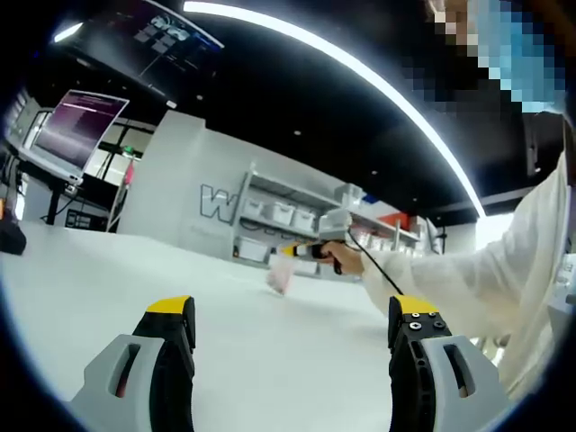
Prompt: Less than 0.2m from the camera: is that where the small pinkish translucent bag at [280, 279] is?
Response: No.

Prompt: How far from the camera would you say the white table at [135, 288] is? Give it in meters. A rough figure will do. Leave out the unit.
Response: 0.2

Prompt: Camera-to-pixel [292, 71] range? Give it in meters. A rough figure will do. Leave out the unit.
Response: 1.9

Prompt: What depth would a depth sensor at the camera report for pixel [339, 102]? Give it in meters. A rough figure will do. Leave out the unit.
Response: 2.2

Prompt: Which of these is closer to the viewer: pixel [287, 337] or pixel [172, 110]?
Response: pixel [287, 337]

Prompt: camera to pixel [333, 79] distance pls
Give it in meters. A rough figure will do. Leave out the unit.
Response: 1.9

